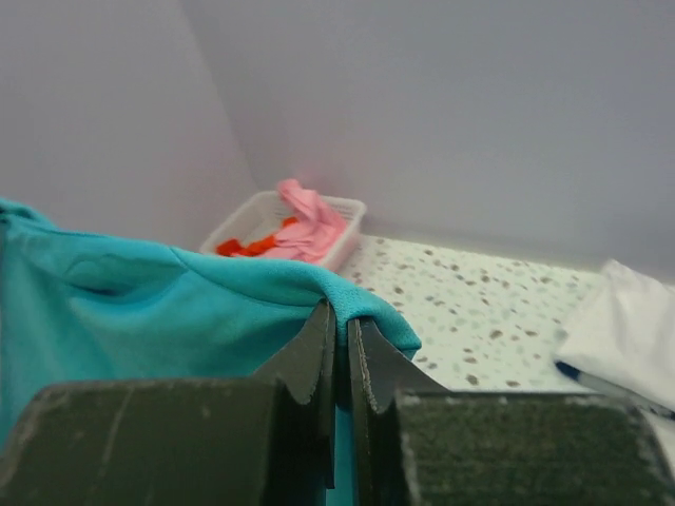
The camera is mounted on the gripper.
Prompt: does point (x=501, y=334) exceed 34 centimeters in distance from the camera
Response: Yes

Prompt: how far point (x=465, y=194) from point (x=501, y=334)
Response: 29.2 centimeters

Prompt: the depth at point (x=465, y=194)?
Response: 84.9 centimeters

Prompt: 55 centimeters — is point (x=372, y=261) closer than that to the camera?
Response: No

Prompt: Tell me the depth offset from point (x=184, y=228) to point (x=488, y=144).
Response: -27.1 centimeters

